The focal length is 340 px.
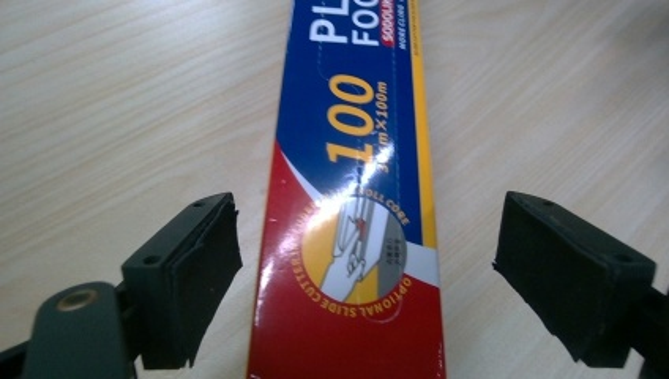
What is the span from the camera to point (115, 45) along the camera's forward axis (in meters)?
0.176

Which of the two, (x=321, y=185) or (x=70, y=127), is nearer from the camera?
(x=321, y=185)

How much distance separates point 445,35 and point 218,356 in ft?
0.677

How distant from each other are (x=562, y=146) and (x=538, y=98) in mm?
31

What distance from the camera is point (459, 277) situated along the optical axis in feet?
0.492

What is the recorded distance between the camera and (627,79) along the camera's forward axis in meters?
0.209

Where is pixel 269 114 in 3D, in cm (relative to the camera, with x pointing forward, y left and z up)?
(17.0, 3.2, 3.7)

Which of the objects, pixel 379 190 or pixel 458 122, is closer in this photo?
pixel 379 190

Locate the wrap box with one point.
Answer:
[355,206]

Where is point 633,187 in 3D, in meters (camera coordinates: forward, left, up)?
(0.179, -0.159, 0.001)

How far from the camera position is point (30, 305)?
0.128m

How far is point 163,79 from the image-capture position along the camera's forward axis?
17.1 cm

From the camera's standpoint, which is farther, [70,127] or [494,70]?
[494,70]

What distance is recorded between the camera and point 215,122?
0.541ft

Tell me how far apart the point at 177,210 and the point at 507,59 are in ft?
0.660

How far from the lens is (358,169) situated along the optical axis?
110mm

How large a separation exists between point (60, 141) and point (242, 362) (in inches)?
4.98

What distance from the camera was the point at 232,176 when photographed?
155 millimetres
